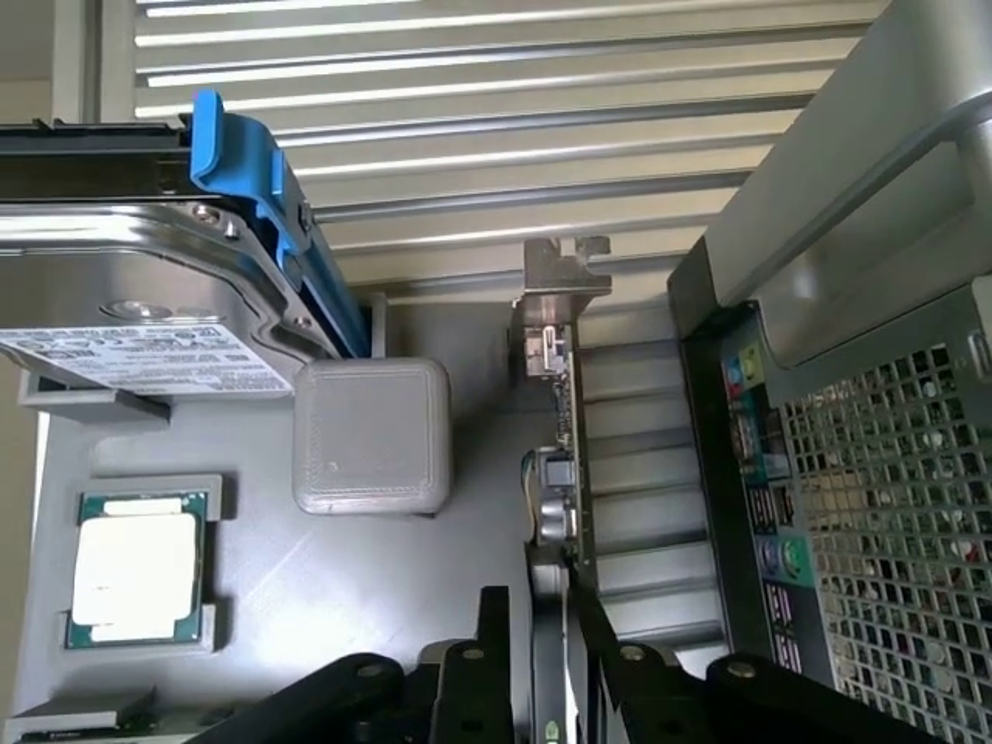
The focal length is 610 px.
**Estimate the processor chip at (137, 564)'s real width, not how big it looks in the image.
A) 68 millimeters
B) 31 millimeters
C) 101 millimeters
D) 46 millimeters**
D

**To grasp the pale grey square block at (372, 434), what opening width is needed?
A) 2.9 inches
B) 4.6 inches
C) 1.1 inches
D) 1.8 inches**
C

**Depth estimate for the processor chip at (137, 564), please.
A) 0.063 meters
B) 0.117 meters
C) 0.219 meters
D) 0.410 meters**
C

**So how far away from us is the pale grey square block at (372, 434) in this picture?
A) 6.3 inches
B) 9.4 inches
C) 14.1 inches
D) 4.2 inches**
D

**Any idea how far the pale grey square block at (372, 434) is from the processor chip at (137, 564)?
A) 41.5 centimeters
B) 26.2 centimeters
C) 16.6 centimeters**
C

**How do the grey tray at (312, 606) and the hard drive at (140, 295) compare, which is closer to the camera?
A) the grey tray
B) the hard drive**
B

